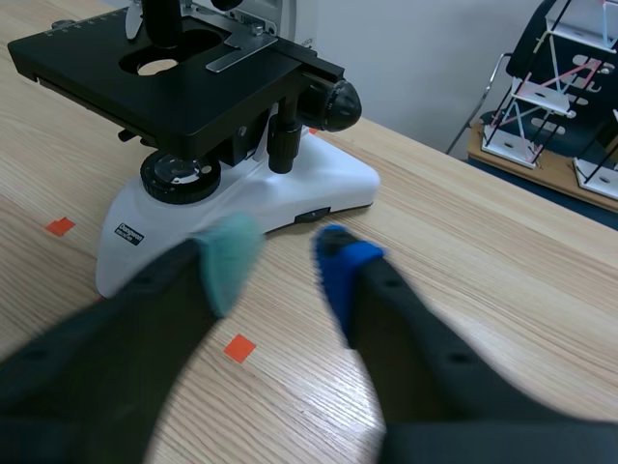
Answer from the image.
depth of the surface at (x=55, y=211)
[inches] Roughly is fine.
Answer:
It's roughly 15 inches from the lens.
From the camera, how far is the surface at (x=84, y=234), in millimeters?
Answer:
That's 360 millimeters.
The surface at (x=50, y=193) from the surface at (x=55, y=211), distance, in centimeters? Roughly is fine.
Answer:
roughly 3 centimeters
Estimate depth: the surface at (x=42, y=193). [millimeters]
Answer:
The depth is 384 millimeters.
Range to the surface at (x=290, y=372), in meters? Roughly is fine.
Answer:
It's about 0.31 meters away.
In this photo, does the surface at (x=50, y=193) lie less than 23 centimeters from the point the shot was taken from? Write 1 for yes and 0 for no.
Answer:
0
